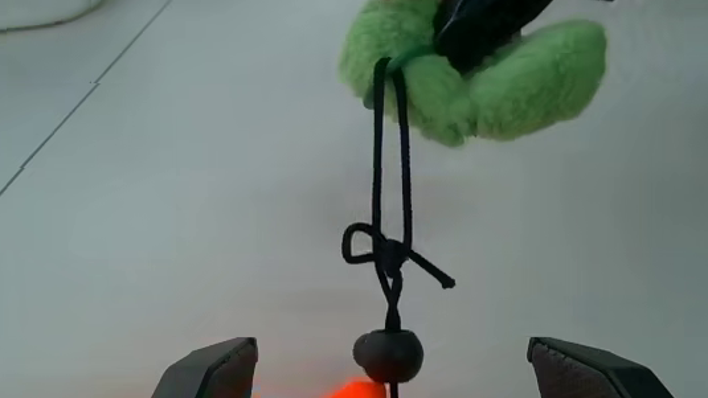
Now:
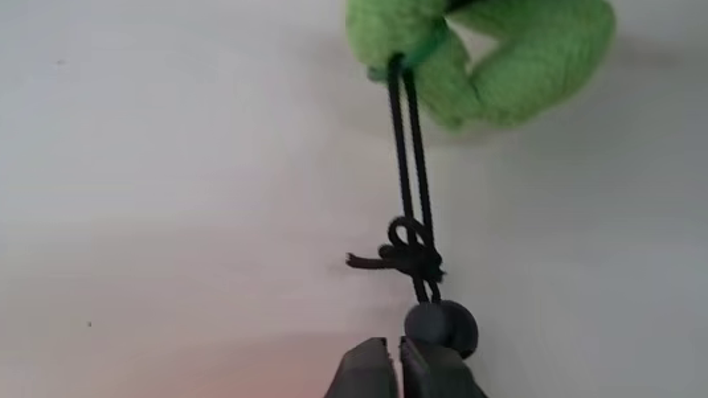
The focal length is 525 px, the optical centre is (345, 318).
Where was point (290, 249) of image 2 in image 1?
[302, 258]
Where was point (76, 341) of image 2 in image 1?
[164, 311]
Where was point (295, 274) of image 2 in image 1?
[304, 272]
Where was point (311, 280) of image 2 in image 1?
[314, 276]
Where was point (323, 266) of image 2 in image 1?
[322, 267]
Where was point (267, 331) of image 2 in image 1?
[283, 304]
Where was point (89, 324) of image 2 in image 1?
[173, 302]
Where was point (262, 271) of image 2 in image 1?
[283, 271]
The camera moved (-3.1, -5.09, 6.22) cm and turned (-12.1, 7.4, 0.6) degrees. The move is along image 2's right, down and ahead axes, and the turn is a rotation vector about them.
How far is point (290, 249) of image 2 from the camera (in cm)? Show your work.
In image 1: (302, 258)
Lens distortion: small
Corrected for the turn = (302, 258) rotated by (12.1, -7.4, -0.6) degrees = (227, 139)
Parallax in y = 139 − 249 = -110 px
Pixels from centre = 139 − 318 = -179 px
Depth = (focal length × move down − pixels from centre × move ahead) / parallax = (525 × (-5.09) − (-179) × 6.22) / (-110) = (-2672.25 − (-1113.38)) / (-110) = -1558.87 / (-110) = 14.2 cm
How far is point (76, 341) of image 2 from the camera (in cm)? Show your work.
In image 1: (164, 311)
Lens distortion: small
Corrected for the turn = (164, 311) rotated by (12.1, -7.4, -0.6) degrees = (77, 197)
Parallax in y = 197 − 341 = -144 px
Pixels from centre = 197 − 318 = -121 px
Depth = (focal length × move down − pixels from centre × move ahead) / parallax = (525 × (-5.09) − (-121) × 6.22) / (-144) = (-2672.25 − (-752.62)) / (-144) = -1919.63 / (-144) = 13.3 cm
